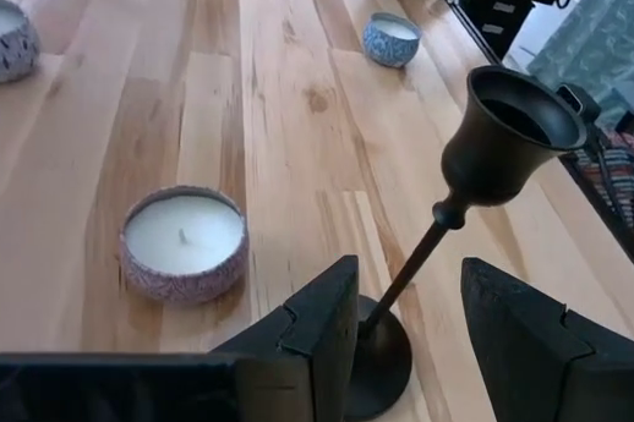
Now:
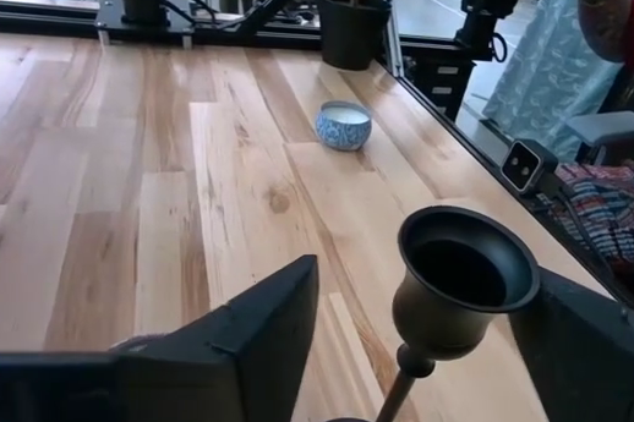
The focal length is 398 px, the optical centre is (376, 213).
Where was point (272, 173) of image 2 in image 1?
[314, 73]
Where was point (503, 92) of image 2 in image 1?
[553, 49]
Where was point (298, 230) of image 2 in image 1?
[332, 131]
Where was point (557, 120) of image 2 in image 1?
[604, 88]
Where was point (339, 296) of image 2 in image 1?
[364, 195]
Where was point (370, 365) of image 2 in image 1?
[384, 257]
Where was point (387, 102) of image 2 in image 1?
[437, 27]
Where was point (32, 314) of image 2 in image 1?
[88, 157]
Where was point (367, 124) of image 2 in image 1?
[415, 42]
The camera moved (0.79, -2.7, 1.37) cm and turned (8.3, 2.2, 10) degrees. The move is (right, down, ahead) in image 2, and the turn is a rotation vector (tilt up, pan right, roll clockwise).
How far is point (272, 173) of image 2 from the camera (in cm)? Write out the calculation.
In image 1: (314, 73)
Lens distortion: small
With the camera's turn undone = (314, 73) rotated by (-8.3, -2.2, -10) degrees = (283, 148)
Disparity in y = 148 - 173 = -25 px
Pixels from centre = 148 - 213 = -65 px
Depth = (focal length · move down - pixels from centre · move ahead) / disparity = (398 · (-2.7) - (-65) · 1.37) / (-25) = (-1074.6 - (-89.05)) / (-25) = -985.55 / (-25) = 39.4 cm
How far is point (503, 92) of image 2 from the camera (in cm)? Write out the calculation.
In image 1: (553, 49)
Lens distortion: small
With the camera's turn undone = (553, 49) rotated by (-8.3, -2.2, -10) degrees = (502, 90)
Disparity in y = 90 - 92 = -2 px, too small to triangulate
Depth by eye ≈ 282.5 cm
